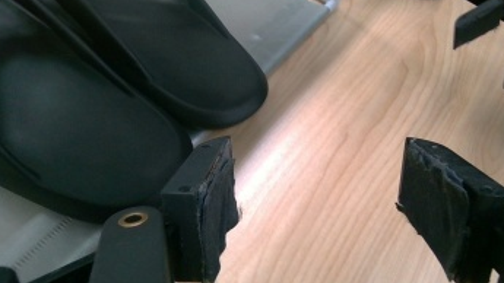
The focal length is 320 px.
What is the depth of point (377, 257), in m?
0.24
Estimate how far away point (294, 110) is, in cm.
28.9
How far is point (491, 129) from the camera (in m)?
0.33
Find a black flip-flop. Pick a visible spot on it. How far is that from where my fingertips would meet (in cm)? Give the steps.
Where the fingertips would meet: at (313, 177), depth ~ 11.4 cm
Black flip-flop: at (81, 146), depth ~ 19.3 cm
Ahead = object depth - fingertip depth = 19.3 - 11.4 = 7.9 cm
Right of the fingertips ~ -13.5 cm
Down from the fingertips ~ -1.3 cm
Straight-line distance = sqrt(ahead**2 + right**2 + down**2) = sqrt(7.9**2 + (-13.5)**2 + (-1.3)**2) = 15.7 cm
